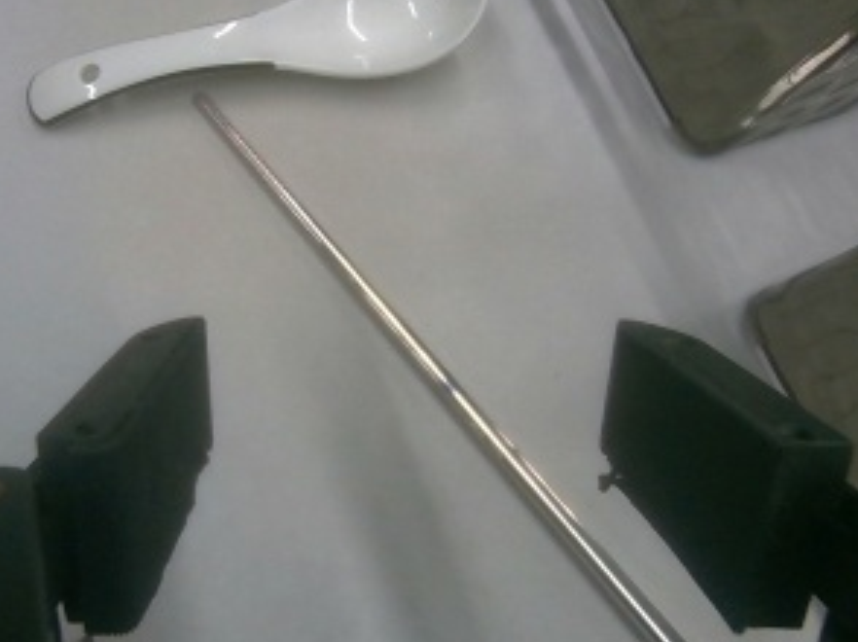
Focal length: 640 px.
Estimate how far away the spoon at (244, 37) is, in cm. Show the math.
Real size ≈ 12.2 cm
Edges: (58, 62), (486, 5)
Size in pixels = sqrt((486 - 58)^2 + (62 - 5)^2) = 432 px
Depth = focal length * real size / size in pixels = 640 * 12.2 / 432 = 18.1 cm
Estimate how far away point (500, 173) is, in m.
0.191
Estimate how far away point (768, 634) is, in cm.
16.2
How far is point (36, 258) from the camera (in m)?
0.170
